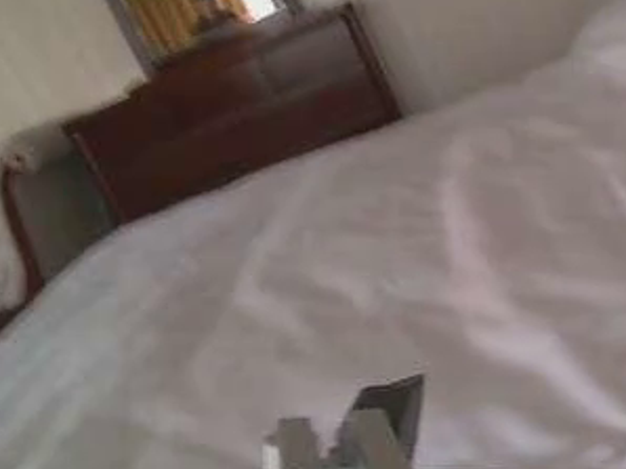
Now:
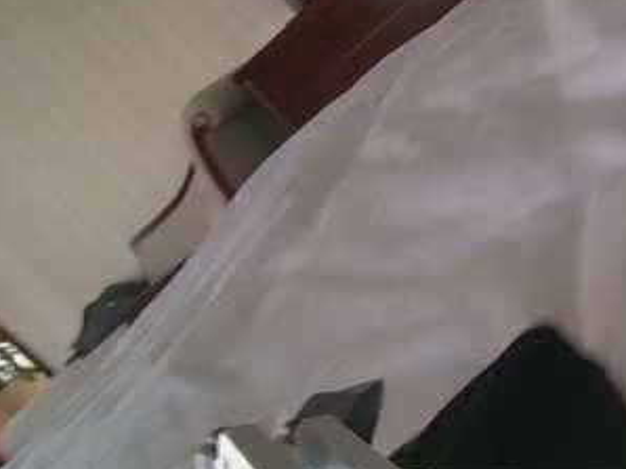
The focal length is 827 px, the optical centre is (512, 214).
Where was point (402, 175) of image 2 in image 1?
[300, 367]
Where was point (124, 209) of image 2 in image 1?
out of view
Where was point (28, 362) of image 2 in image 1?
out of view
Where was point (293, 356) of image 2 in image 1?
out of view
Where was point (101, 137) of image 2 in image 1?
out of view
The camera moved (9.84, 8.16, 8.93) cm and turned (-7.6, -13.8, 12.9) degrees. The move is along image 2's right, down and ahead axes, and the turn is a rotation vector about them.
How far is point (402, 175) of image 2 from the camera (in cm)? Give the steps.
Same point in image 1: (300, 367)
Lens distortion: small
Corrected for the turn = (300, 367) rotated by (7.6, 13.8, -12.9) degrees = (530, 273)
Disparity in x = 530 - 402 = 128 px
Pixels from centre = 530 - 512 = 18 px
Depth = (focal length * move right - pixels from centre * move ahead) / disparity = (827 * 9.84 - 18 * 8.93) / 128 = (8137.68 - 160.74) / 128 = 7976.94 / 128 = 62.3 cm
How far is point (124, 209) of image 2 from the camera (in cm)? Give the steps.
Same point in image 1: out of view, so can't triangulate
Depth ~ 384.0 cm
